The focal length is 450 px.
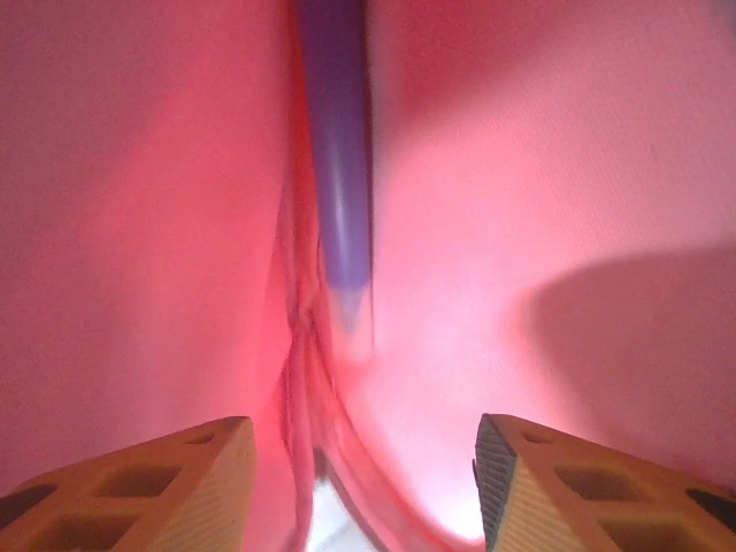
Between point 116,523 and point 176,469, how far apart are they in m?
0.012

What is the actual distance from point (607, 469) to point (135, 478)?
75 millimetres

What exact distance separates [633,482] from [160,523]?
0.066 meters

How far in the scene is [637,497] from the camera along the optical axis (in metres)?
0.064

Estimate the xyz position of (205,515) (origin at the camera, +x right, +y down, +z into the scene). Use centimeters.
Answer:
(-2.4, 3.6, 6.7)

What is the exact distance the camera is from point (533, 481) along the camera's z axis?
0.066 metres

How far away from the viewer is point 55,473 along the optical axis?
6.7 cm

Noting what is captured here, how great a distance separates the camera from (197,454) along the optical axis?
0.073 m

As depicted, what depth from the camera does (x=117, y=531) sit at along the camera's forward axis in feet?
0.194

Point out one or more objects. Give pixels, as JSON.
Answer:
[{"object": "purple pen", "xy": [338, 171]}]

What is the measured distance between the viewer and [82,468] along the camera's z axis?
69 millimetres

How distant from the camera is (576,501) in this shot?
60 mm

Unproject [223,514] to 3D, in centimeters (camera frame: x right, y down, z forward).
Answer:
(-2.4, 4.1, 7.6)

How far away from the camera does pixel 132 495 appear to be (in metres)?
0.072
